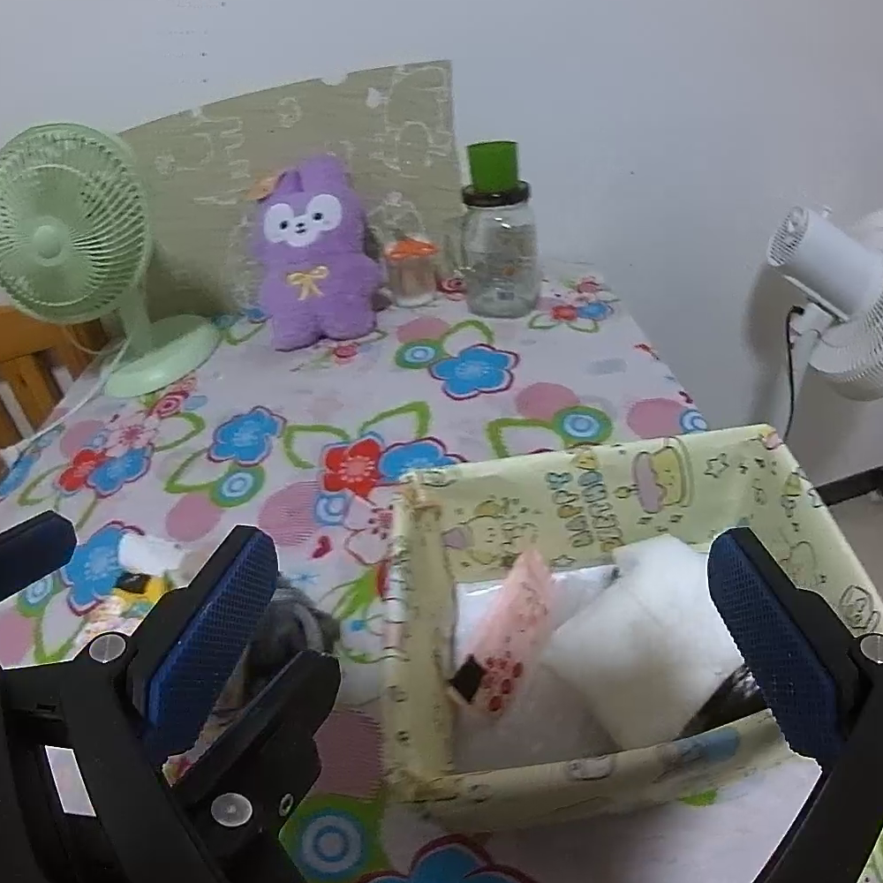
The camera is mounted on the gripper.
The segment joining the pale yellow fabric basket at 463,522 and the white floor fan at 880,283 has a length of 63.6 centimetres.
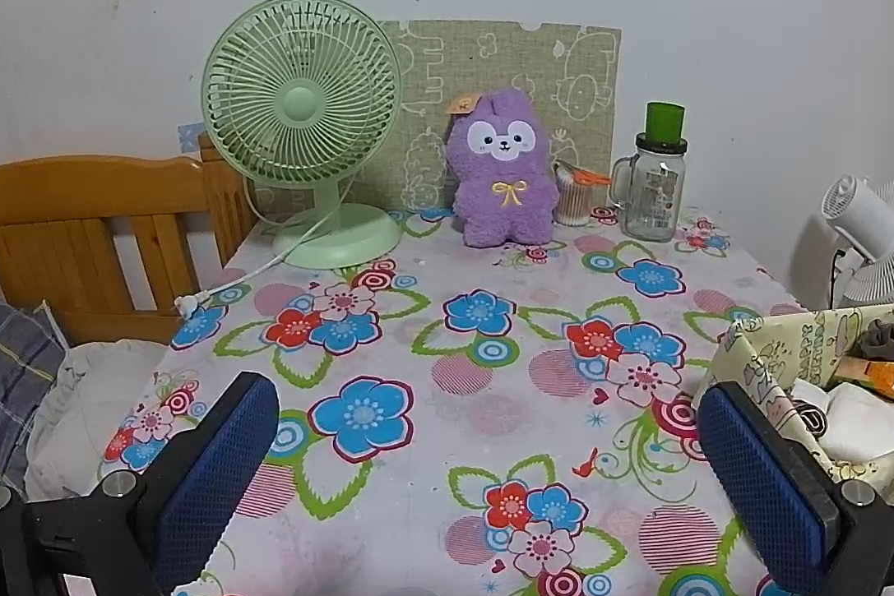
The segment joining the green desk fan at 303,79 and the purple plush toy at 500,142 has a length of 28.1 centimetres.
